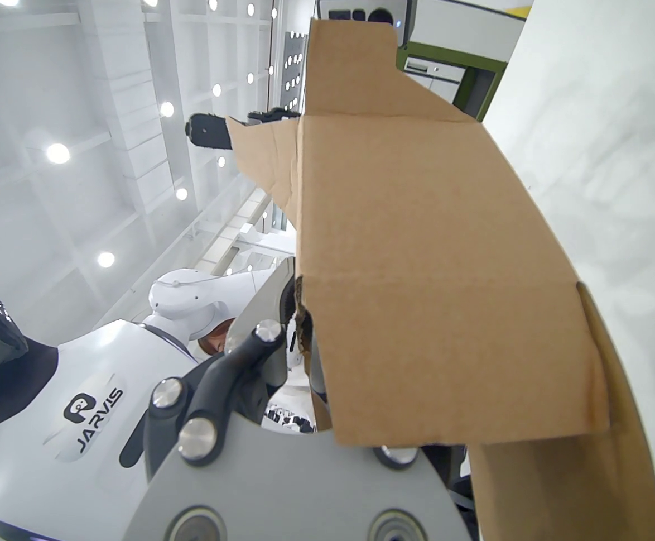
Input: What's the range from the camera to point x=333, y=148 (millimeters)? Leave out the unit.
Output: 93
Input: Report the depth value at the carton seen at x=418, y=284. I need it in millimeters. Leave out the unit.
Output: 71
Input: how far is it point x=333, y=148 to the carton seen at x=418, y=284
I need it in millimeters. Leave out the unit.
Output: 57
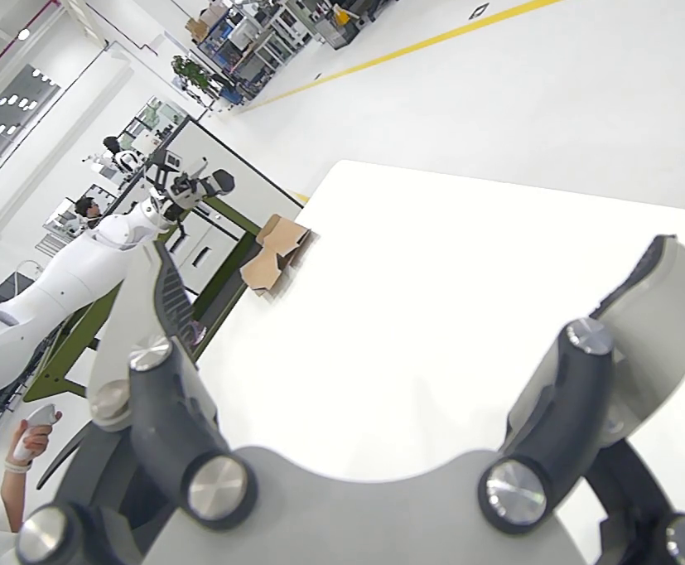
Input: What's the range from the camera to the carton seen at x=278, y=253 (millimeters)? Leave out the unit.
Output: 760
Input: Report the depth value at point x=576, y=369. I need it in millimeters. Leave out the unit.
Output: 71
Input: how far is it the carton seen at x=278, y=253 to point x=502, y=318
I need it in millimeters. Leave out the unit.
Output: 487
